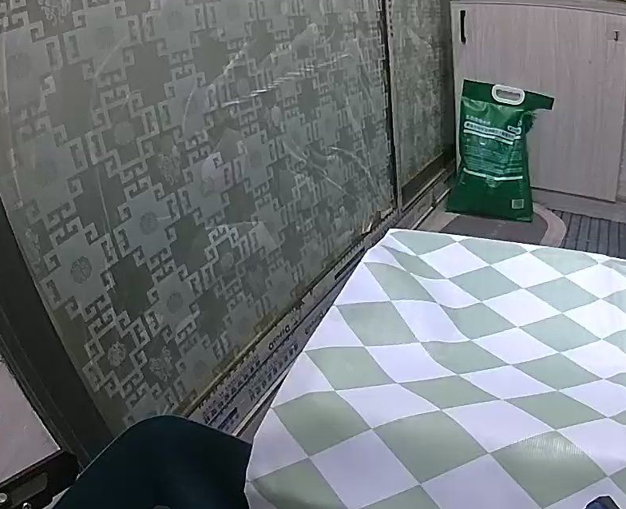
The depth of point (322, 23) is 84.5 cm.
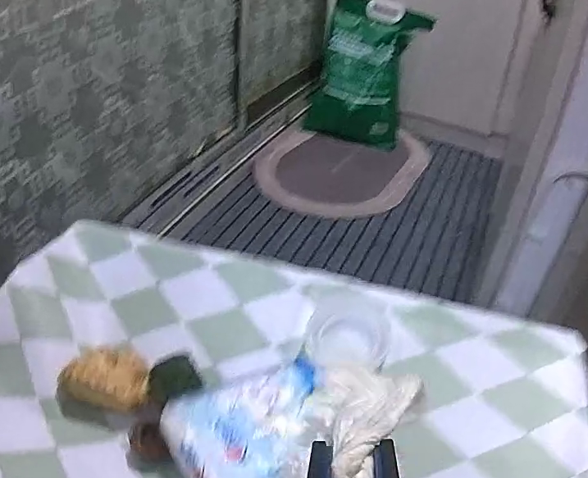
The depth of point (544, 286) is 55.2 cm.
